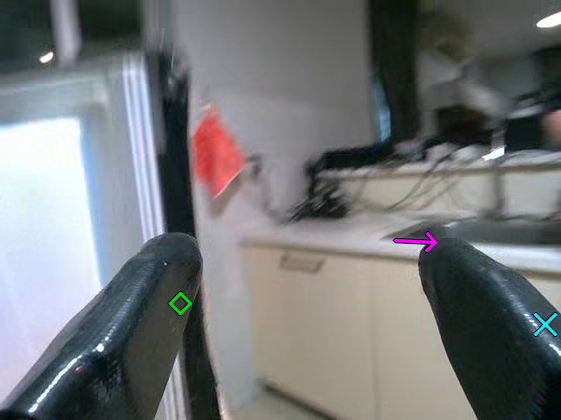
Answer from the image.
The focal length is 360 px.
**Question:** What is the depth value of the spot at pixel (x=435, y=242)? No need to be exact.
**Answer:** 10 centimeters

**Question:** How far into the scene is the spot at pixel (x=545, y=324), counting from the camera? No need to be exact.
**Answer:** 6 centimeters

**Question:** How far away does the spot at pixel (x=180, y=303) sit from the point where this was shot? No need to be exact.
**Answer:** 8 centimeters

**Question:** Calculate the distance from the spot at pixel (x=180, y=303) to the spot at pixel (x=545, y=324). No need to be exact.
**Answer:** 7 centimeters

